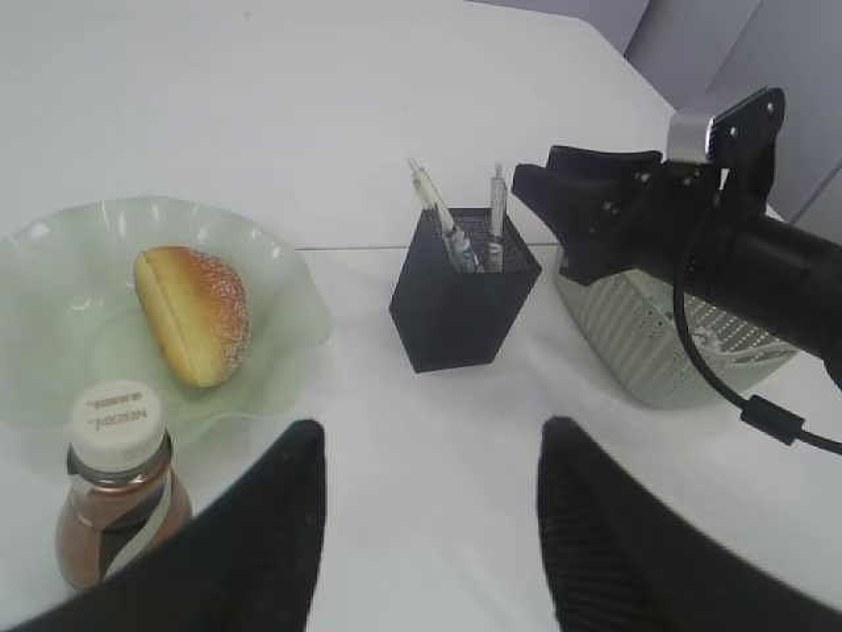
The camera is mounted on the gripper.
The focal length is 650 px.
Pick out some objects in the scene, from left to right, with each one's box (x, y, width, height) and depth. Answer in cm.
green bowl: [0, 198, 332, 247]; 44.9 cm
brown bottle: [57, 381, 135, 209]; 25.0 cm
bread roll: [136, 246, 114, 141]; 42.2 cm
black pen holder: [389, 208, 152, 165]; 46.3 cm
pen: [408, 158, 76, 115]; 44.6 cm
pen: [488, 163, 20, 110]; 48.9 cm
gray basket: [555, 271, 242, 137]; 52.1 cm

